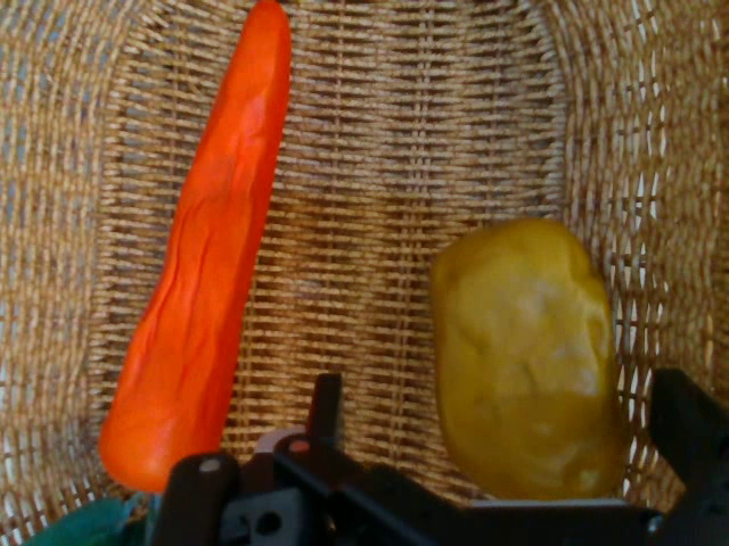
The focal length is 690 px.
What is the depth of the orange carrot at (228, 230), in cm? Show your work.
True span ≈ 16.0 cm
Edge pixels: (143, 490), (291, 39)
Span in pixels = sqrt((291 - 143)^2 + (490 - 39)^2) = 475 px
Distance from the camera = focal length * true span / span in pixels = 690 * 16.0 / 475 = 23.2 cm
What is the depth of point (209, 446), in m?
0.227
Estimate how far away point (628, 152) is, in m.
0.230
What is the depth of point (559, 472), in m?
0.198
